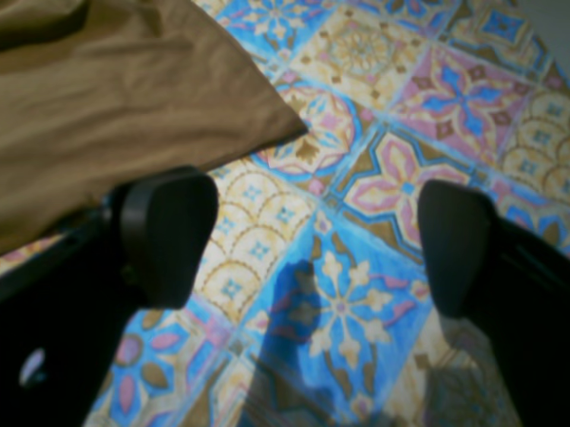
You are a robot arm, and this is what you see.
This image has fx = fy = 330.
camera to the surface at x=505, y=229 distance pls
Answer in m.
About 0.068m from the camera.

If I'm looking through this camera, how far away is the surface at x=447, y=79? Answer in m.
0.239m, roughly.

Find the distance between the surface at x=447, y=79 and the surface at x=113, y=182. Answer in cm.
Best guess: 25.2cm.

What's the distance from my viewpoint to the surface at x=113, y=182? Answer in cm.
Roughly 22.5cm.

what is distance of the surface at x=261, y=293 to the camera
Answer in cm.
19.1cm or so.

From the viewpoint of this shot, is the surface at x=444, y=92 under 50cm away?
yes

